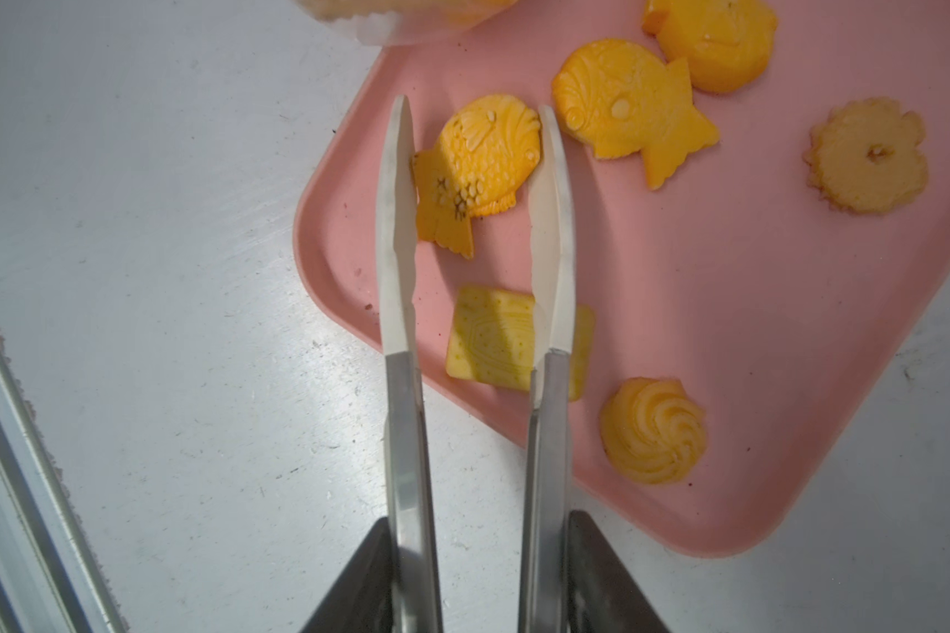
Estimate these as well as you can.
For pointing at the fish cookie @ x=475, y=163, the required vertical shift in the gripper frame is up.
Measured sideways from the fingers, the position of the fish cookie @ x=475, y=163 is 0.2 centimetres to the right.
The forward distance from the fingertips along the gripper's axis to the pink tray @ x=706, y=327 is 7.4 centimetres.
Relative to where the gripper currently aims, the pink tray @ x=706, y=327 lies 9.6 centimetres to the right and 2.0 centimetres up.
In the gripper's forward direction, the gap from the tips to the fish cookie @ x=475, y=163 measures 8.6 centimetres.
